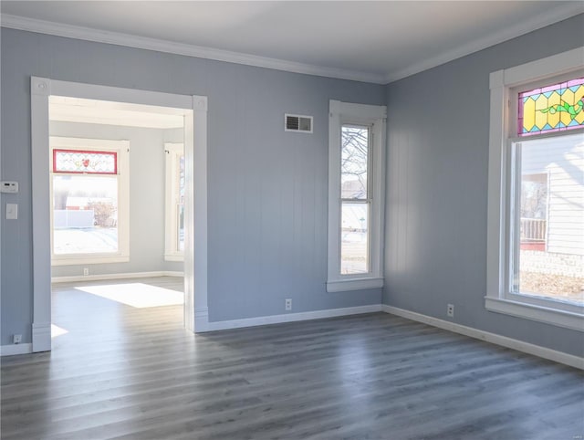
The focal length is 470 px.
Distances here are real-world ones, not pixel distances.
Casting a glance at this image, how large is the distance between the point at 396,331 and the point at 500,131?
2161mm

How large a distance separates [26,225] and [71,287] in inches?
139

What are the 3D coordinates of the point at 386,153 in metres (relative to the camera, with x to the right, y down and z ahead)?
(1.15, -0.80, 5.68)

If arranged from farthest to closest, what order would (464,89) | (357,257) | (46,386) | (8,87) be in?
(357,257) > (464,89) > (8,87) > (46,386)

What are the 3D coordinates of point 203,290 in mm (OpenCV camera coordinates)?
(-889, 714, 4723)

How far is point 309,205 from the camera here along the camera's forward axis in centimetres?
527

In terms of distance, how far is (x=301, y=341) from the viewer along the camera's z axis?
4367 millimetres

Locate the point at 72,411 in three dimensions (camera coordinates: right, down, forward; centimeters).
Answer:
(-133, 116, 284)

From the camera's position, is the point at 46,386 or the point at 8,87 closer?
the point at 46,386

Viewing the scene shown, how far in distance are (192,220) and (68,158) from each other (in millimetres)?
4438

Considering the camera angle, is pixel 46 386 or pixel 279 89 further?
pixel 279 89

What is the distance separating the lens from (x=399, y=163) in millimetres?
5496

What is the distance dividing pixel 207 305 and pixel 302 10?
289 cm

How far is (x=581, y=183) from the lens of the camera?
145 inches

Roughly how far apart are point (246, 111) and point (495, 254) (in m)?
2.82

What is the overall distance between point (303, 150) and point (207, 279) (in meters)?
1.76

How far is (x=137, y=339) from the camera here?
4410 mm

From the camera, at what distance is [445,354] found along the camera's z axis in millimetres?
4008

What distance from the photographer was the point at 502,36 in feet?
13.7

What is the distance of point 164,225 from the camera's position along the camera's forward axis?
28.0ft

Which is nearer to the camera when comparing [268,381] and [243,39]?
[268,381]

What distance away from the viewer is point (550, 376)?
3.47 metres

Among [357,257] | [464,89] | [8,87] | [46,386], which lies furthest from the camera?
[357,257]
